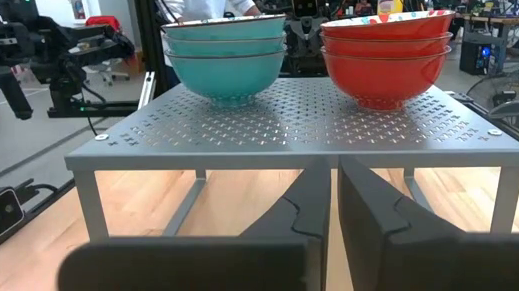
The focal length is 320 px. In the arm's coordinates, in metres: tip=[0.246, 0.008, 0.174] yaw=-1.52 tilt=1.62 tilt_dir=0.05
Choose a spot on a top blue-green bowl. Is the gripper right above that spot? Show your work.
Top blue-green bowl: at (247, 27)
Spot straight below the gripper: below the picture
Gap right in the picture ≈ -0.057 m
Gap up in the picture ≈ 0.182 m
Picture right, in the arm's axes = (cos(yaw), sin(yaw)) = (cos(-1.52), sin(-1.52)) = (0.051, -0.999)
Picture up, in the arm's axes = (-sin(yaw), cos(yaw)) = (0.999, 0.051)
Move = gap right × picture right + gap up × picture up = -0.057 × (0.051, -0.999) + 0.182 × (0.999, 0.051) = (0.179, 0.066) m
Goal = tip + move = (0.246, 0.008) + (0.179, 0.066) = (0.425, 0.074) m
Length of the move = √(0.179² + 0.066²) = 0.191 m
Lined up (within 0.02 m)? 0.191 ≥ 0.02, so no
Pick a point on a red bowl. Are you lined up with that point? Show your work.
Red bowl: at (382, 81)
Spot straight below the gripper: below the picture
Gap right in the picture ≈ 0.053 m
Gap up in the picture ≈ 0.160 m
Picture right, in the arm's axes = (cos(yaw), sin(yaw)) = (cos(-1.52), sin(-1.52)) = (0.051, -0.999)
Picture up, in the arm's axes = (-sin(yaw), cos(yaw)) = (0.999, 0.051)
Move = gap right × picture right + gap up × picture up = 0.053 × (0.051, -0.999) + 0.160 × (0.999, 0.051) = (0.163, -0.045) m
Goal = tip + move = (0.246, 0.008) + (0.163, -0.045) = (0.409, -0.037) m
Length of the move = √(0.163² + (-0.045)²) = 0.169 m
Lined up (within 0.02 m)? 0.169 ≥ 0.02, so no
